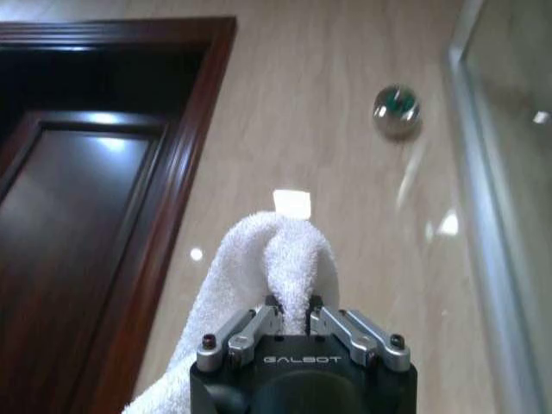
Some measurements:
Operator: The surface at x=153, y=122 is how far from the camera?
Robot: 30.6 inches
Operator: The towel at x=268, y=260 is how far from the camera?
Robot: 8.1 inches
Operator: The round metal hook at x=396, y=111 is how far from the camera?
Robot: 21.5 inches
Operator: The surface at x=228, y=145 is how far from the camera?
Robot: 23.3 inches
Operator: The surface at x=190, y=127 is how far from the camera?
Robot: 24.2 inches
